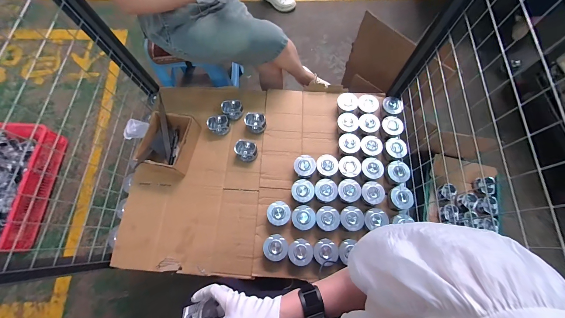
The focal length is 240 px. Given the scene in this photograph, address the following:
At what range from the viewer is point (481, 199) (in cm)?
101.6

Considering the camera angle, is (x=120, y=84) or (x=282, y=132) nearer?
(x=282, y=132)

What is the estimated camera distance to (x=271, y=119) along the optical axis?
36.67 inches

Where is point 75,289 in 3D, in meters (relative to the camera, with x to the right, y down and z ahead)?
(-0.914, 0.578, 1.063)

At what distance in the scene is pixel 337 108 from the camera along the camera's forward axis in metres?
0.924

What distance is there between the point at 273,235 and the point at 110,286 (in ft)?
2.821

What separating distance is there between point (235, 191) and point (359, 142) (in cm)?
46.4

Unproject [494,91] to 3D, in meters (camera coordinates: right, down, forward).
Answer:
(0.418, -0.133, 0.474)

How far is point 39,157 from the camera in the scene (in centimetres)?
120.0

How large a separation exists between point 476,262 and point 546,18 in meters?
0.458

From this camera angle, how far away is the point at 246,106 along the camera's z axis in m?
0.962

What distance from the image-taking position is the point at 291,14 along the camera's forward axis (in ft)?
5.135

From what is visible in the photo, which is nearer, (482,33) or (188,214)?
(482,33)

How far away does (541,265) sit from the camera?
18.9 cm

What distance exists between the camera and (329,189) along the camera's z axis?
77.8 centimetres

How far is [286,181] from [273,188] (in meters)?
0.049

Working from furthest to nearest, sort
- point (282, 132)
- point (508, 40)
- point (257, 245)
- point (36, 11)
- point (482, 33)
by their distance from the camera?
point (36, 11)
point (282, 132)
point (257, 245)
point (482, 33)
point (508, 40)

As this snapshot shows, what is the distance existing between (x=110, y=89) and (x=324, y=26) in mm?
1382

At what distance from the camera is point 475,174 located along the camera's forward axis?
3.433 feet

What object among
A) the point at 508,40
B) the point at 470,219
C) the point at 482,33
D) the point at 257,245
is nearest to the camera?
the point at 508,40

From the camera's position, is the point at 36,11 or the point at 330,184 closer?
the point at 330,184

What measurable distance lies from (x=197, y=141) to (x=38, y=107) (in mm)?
1199

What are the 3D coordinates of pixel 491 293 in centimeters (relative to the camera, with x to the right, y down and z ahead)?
(15.0, 9.6, 17.3)
